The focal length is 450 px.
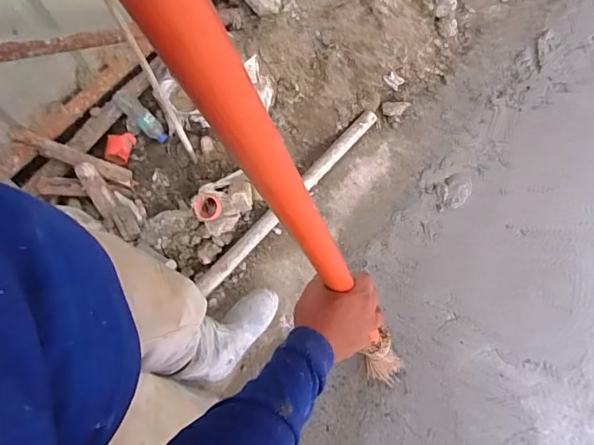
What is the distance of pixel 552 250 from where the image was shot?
138.4cm

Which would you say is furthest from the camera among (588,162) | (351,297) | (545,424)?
(588,162)

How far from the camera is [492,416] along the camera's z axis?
127.9 cm

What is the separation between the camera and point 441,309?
1.380 metres

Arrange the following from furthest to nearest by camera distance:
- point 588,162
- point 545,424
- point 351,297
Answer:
1. point 588,162
2. point 545,424
3. point 351,297

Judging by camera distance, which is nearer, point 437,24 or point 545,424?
point 545,424

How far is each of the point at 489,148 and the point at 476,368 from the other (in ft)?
2.422

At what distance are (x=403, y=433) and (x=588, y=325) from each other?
66.8cm

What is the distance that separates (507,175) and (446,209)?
254 millimetres

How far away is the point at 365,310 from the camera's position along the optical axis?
1.773 ft

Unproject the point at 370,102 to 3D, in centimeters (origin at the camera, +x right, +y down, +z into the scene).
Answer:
(25.2, -41.0, 151.2)

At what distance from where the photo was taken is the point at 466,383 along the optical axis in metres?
1.305

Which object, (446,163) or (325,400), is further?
(446,163)

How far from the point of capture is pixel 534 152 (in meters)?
1.486

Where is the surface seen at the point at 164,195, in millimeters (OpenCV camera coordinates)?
(-412, -84, 1470)

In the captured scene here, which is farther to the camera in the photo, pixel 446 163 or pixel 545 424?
pixel 446 163

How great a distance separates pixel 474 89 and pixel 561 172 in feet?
1.379

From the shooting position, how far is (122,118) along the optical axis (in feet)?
4.890

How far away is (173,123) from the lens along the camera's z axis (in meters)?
1.463

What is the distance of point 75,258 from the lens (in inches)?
15.01

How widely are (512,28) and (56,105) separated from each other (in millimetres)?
1595

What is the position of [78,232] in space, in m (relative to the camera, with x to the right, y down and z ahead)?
(-0.185, 0.008, 0.408)

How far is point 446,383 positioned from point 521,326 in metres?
0.301
